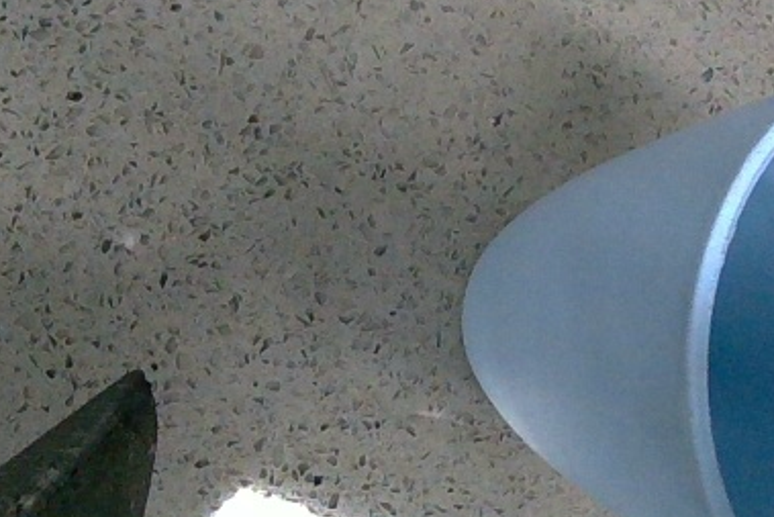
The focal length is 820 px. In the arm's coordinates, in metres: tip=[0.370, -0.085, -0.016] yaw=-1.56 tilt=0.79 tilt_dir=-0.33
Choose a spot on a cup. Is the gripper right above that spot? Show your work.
Cup: pixel (642, 350)
Spot straight below the gripper: (335, 414)
Gap right in the image ≈ 0.012 m
Gap up in the image ≈ 0.007 m
Image right, in the arm's axes = (cos(yaw), sin(yaw)) = (cos(-1.56), sin(-1.56)) = (0.011, -1.000)
Image up, in the arm's axes = (-sin(yaw), cos(yaw)) = (1.000, 0.011)
Move = gap right × image right + gap up × image up = 0.012 × (0.011, -1.000) + 0.007 × (1.000, 0.011) = (0.007, -0.012) m
Goal = tip + move = (0.370, -0.085) + (0.007, -0.012) = (0.377, -0.097) m
Distance to move = √(0.007² + (-0.012)²) = 0.014 m
Lined up (within 0.02 m)? 0.014 < 0.02, so yes
